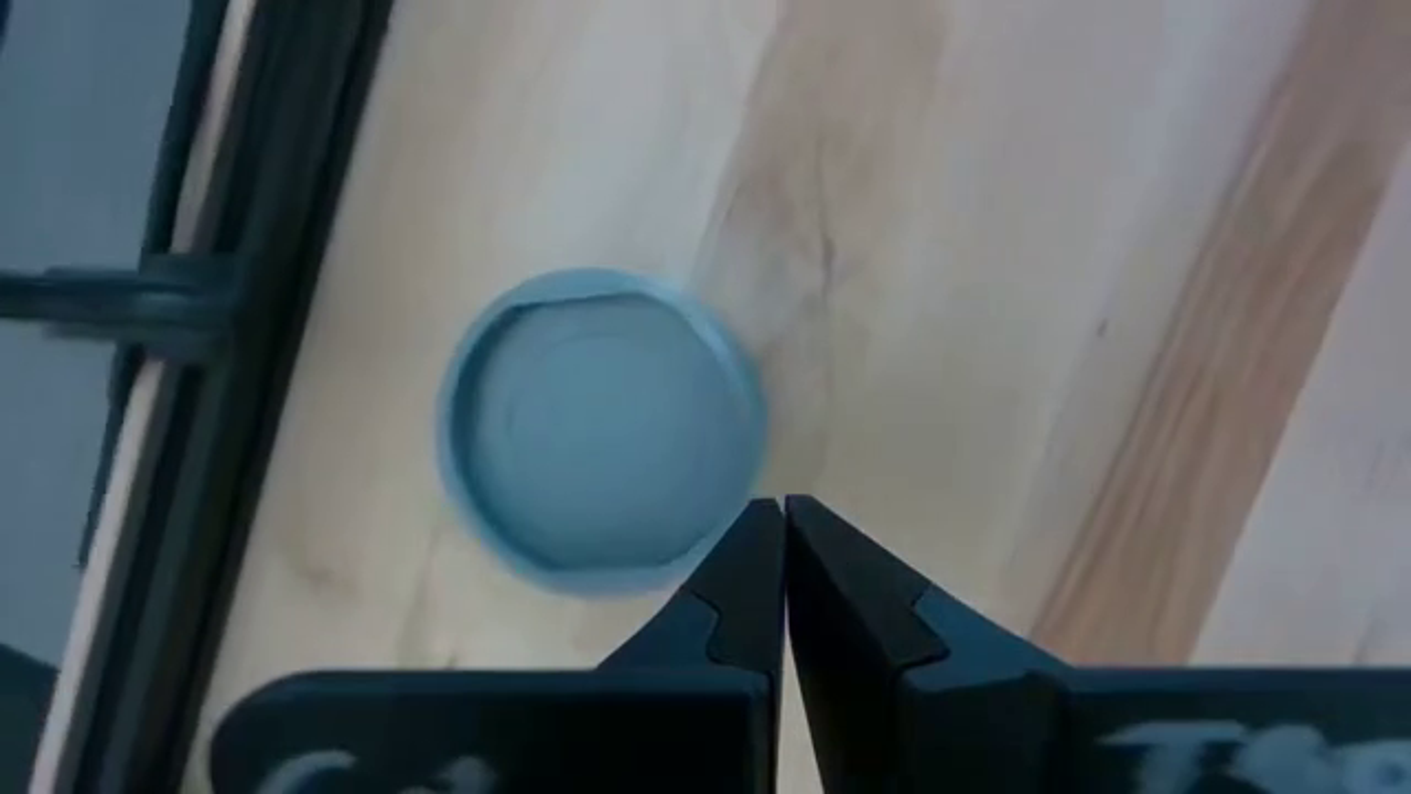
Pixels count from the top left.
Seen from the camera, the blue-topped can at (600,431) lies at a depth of 15 centimeters.
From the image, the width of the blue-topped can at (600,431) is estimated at 7 centimeters.
